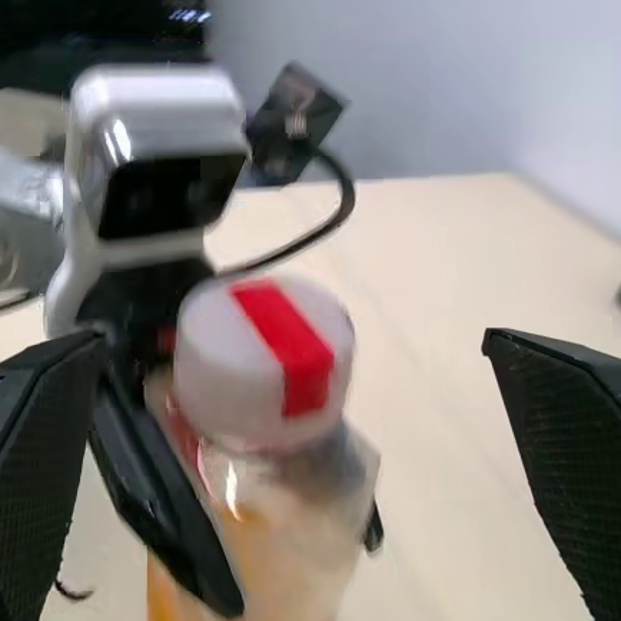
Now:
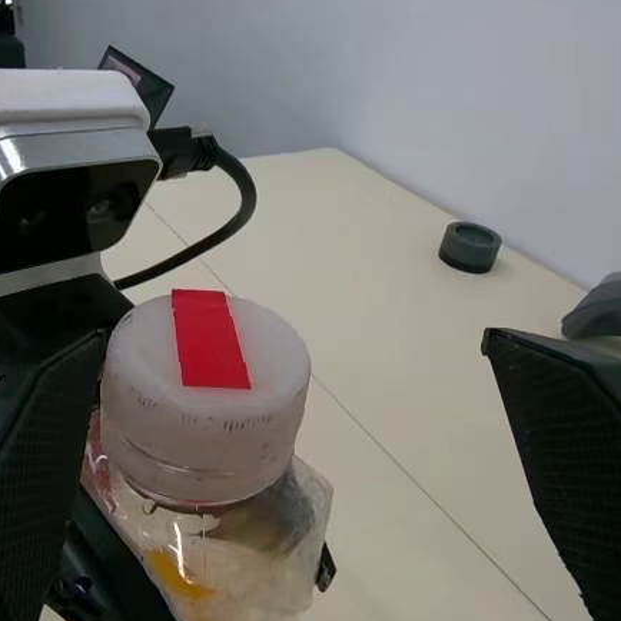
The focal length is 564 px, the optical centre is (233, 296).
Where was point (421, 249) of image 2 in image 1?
[594, 290]
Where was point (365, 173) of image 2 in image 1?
[540, 202]
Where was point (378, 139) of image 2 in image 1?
[560, 166]
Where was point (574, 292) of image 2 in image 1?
out of view
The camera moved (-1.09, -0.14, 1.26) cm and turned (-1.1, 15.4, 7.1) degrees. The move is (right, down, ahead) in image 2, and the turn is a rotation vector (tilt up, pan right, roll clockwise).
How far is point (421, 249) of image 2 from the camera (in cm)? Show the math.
In image 1: (594, 290)
Lens distortion: too large to triangulate
Depth by eye ≈ 64.4 cm
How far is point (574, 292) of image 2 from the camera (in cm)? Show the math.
In image 1: out of view, so can't triangulate
Depth by eye ≈ 60.4 cm
